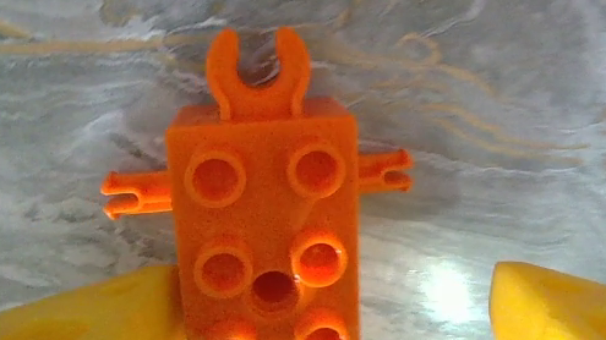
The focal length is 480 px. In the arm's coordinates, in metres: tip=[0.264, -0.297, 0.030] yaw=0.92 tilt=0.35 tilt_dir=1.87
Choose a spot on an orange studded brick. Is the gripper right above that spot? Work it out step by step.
Orange studded brick: pixel (266, 245)
Spot straight below the gripper: (336, 291)
Error right in the image ≈ -0.014 m
Error up in the image ≈ 0.013 m
Image right, in the arm's axes = (cos(yaw), sin(yaw)) = (cos(0.92), sin(0.92)) = (0.606, 0.796)
Image up, in the arm's axes = (-sin(yaw), cos(yaw)) = (-0.796, 0.606)
Move = error right · image right + error up · image up = -0.014 · (0.606, 0.796) + 0.013 · (-0.796, 0.606) = (-0.019, -0.003) m
New position = tip + move = (0.264, -0.297) + (-0.019, -0.003) = (0.245, -0.300) m
Length of the move = √((-0.019)² + (-0.003)²) = 0.019 m
Lined up (within 0.02 m)? 0.019 < 0.02, so yes
